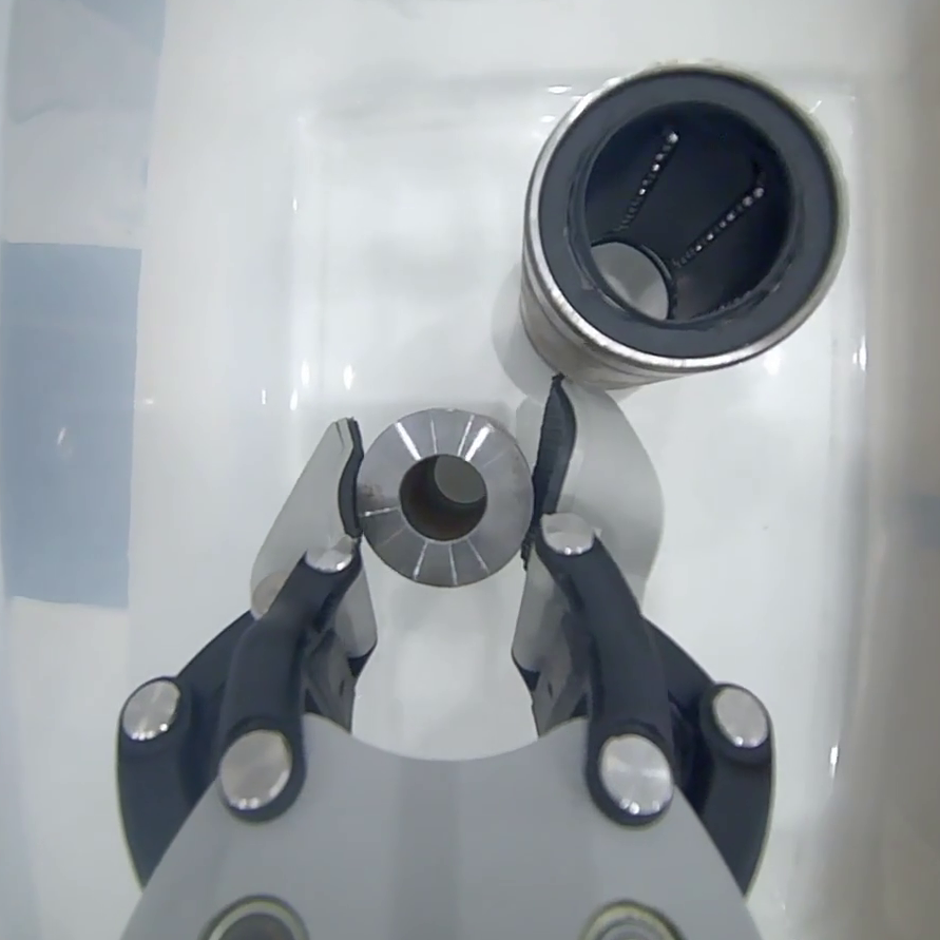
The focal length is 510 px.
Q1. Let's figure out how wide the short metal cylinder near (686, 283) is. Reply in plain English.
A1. Side to side, the width of the short metal cylinder near (686, 283) is about 4.9 cm.

